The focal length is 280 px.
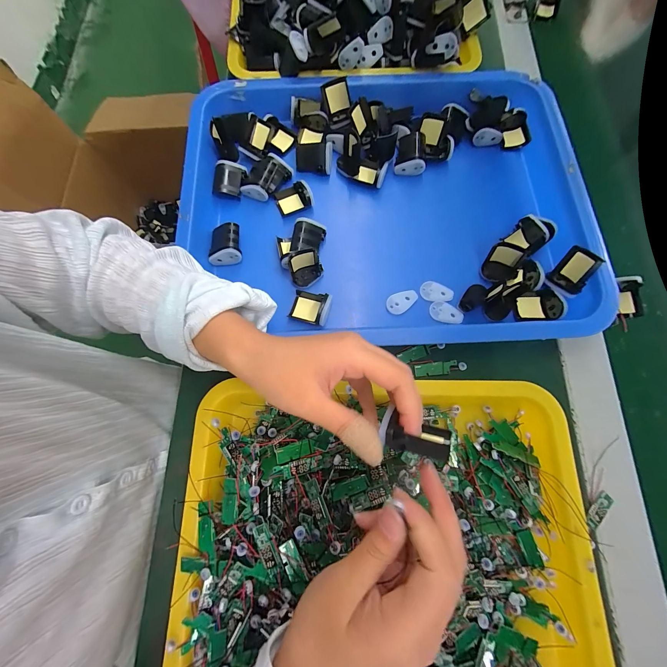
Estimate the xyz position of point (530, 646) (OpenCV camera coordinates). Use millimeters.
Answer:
(149, 238, 215)

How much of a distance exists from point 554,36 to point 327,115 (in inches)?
57.54

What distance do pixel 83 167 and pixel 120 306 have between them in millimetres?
1030

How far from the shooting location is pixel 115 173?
3.015ft

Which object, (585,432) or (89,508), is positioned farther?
(585,432)

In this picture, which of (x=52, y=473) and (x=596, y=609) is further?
(x=596, y=609)

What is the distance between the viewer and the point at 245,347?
193mm

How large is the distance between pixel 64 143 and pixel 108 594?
103.8cm

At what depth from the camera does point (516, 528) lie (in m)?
0.237

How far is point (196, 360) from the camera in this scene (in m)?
0.216

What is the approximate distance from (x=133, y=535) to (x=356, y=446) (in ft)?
0.696

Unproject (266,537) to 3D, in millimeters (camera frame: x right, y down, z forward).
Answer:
(-50, 153, 212)

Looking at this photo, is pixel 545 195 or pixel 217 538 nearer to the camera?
pixel 217 538

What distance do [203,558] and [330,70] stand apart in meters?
0.530

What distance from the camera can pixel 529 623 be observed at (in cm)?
23.1

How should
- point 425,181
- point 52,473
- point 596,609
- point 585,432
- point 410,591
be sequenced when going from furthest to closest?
point 425,181
point 585,432
point 596,609
point 52,473
point 410,591

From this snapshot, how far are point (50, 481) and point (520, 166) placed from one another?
0.545 m

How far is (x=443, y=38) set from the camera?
329mm

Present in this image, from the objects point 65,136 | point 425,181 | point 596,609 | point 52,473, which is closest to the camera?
point 52,473

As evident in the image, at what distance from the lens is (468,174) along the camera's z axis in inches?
14.09

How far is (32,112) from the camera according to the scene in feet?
2.258

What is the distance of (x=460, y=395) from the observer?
0.851ft

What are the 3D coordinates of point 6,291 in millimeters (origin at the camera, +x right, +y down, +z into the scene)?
(-209, -27, 181)
